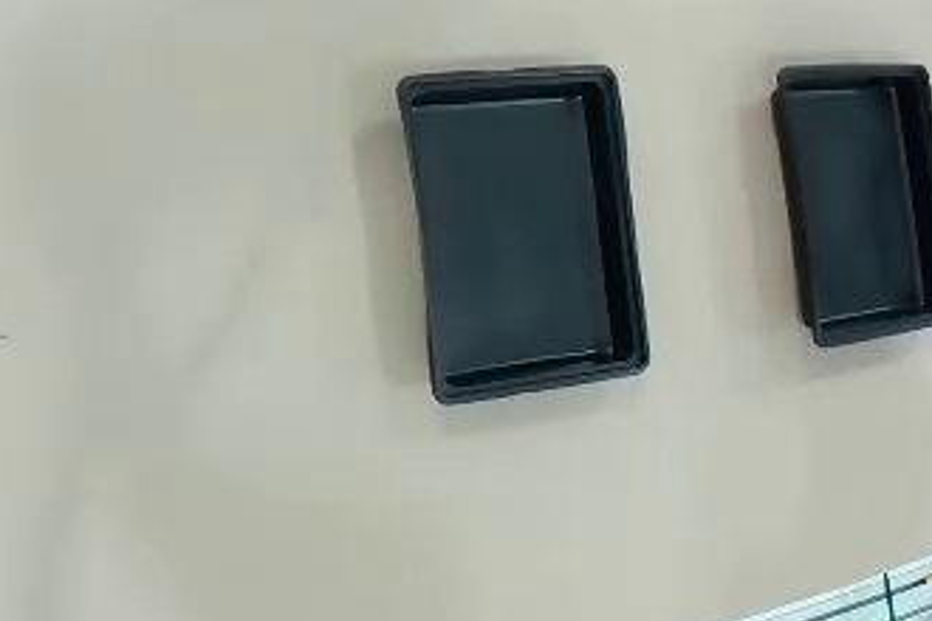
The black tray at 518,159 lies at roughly 61.3 cm from the camera.
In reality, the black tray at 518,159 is 13.1 cm wide.
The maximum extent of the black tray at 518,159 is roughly 18.9 cm.
